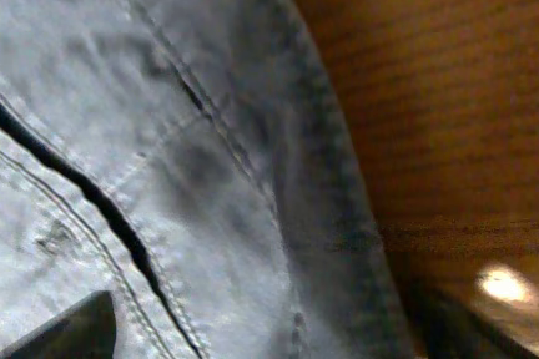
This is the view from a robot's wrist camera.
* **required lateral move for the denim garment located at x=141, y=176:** Left
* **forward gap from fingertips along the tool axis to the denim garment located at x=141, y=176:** 36 millimetres
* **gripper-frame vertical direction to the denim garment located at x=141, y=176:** Up
